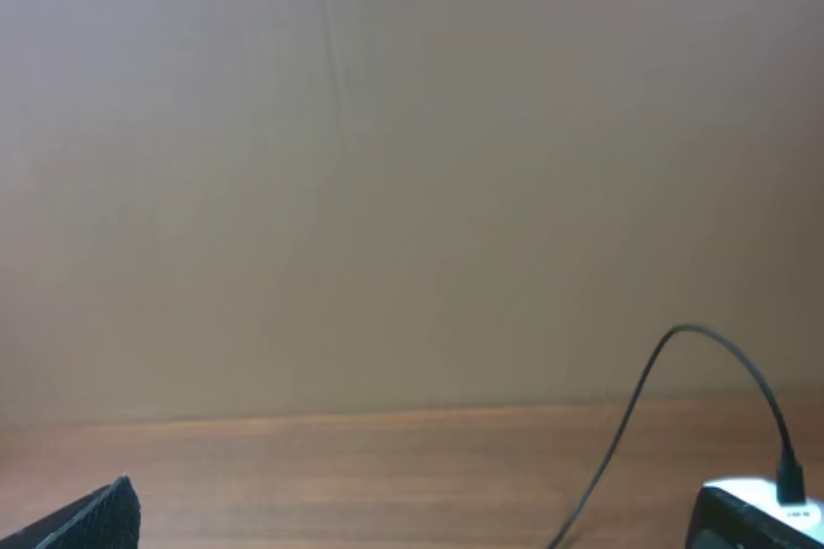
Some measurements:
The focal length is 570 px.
**Question:** Which way is the white adaptor at (812, 518) from the gripper, left or right?
**Answer:** right

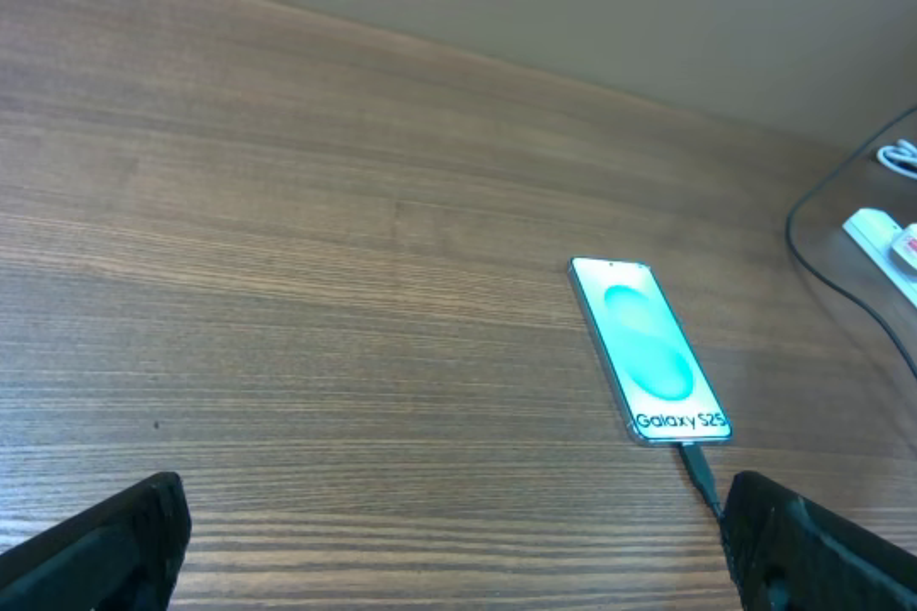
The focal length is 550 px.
**Question:** Which way is the phone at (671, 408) from the gripper, left or right?
**Answer:** right

